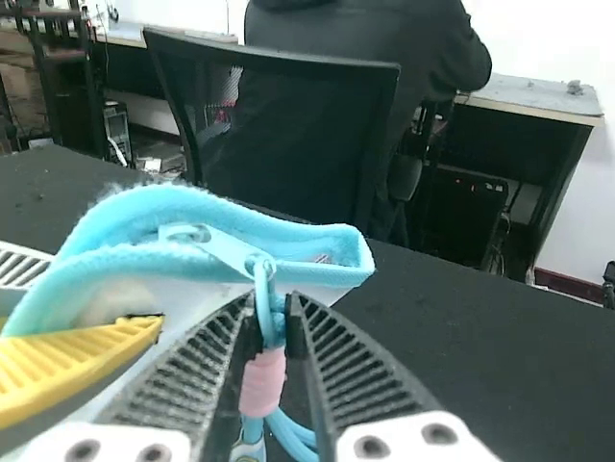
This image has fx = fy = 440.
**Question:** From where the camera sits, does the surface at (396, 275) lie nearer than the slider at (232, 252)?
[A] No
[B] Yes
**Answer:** [A] No

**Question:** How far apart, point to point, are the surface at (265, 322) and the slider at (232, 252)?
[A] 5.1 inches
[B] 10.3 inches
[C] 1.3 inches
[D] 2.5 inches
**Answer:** [C] 1.3 inches

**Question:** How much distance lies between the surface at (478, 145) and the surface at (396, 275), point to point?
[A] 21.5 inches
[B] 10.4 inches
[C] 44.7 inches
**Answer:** [C] 44.7 inches

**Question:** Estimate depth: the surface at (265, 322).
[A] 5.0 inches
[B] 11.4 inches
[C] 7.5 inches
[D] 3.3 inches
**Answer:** [A] 5.0 inches

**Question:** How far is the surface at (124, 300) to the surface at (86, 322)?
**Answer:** 0.5 inches.

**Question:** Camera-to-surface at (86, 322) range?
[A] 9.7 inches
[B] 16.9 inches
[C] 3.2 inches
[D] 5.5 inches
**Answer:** [D] 5.5 inches

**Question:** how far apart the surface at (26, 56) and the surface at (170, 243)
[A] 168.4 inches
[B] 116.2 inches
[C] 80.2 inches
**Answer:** [C] 80.2 inches

